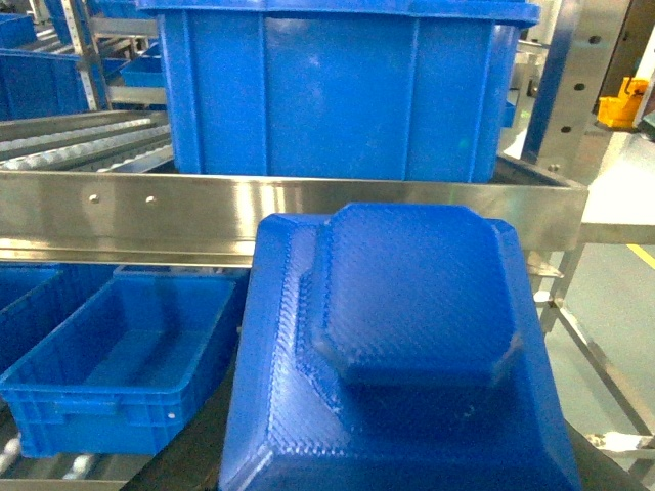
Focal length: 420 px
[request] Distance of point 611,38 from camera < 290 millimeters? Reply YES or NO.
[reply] NO
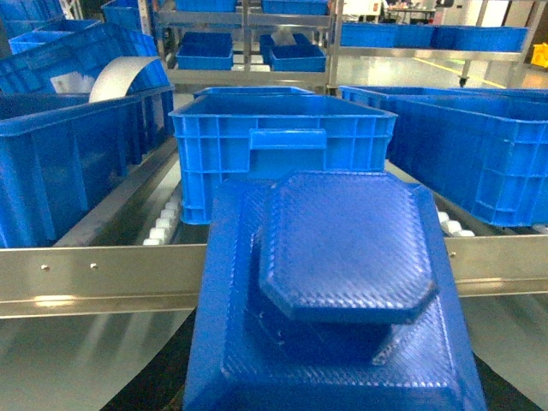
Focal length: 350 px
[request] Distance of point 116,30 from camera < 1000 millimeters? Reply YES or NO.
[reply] YES
